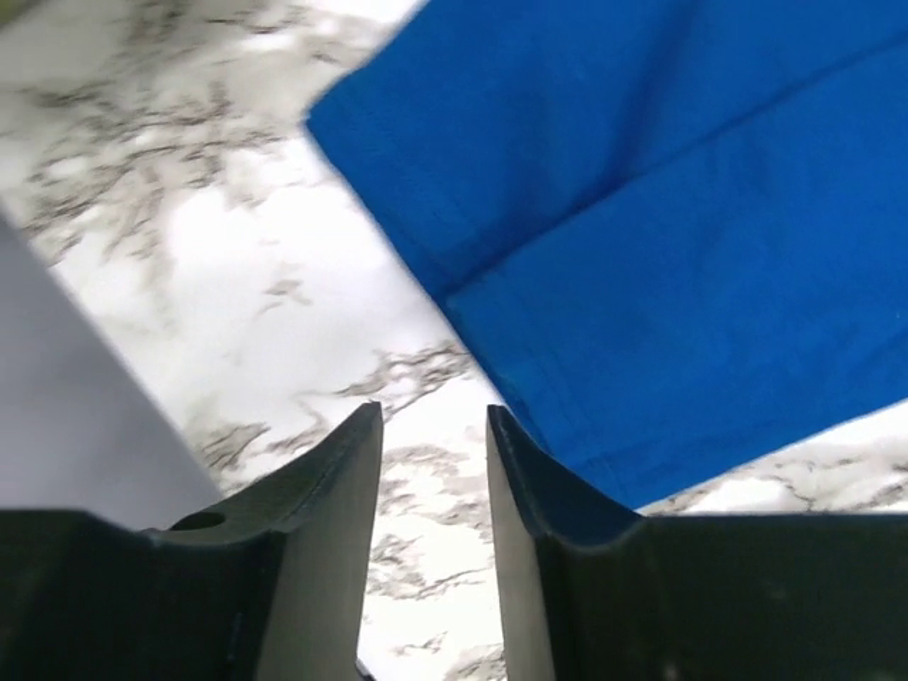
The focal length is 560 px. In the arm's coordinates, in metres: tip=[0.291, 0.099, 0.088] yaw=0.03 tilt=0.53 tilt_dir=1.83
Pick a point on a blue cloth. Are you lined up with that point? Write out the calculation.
Blue cloth: at (644, 197)
Spot straight below the gripper: (466, 332)
Error right in the picture ≈ 0.062 m
Error up in the picture ≈ 0.051 m
Picture right, in the arm's axes = (cos(yaw), sin(yaw)) = (cos(0.03), sin(0.03)) = (1.000, 0.030)
Picture up, in the arm's axes = (-sin(yaw), cos(yaw)) = (-0.030, 1.000)
Move = error right * picture right + error up * picture up = 0.062 * (1.000, 0.030) + 0.051 * (-0.030, 1.000) = (0.060, 0.053) m
Target = tip + move = (0.291, 0.099) + (0.060, 0.053) = (0.351, 0.152) m
Distance to move = sqrt(0.060^2 + 0.053^2) = 0.080 m
Lined up (within 0.02 m)? 0.080 >= 0.02, so no
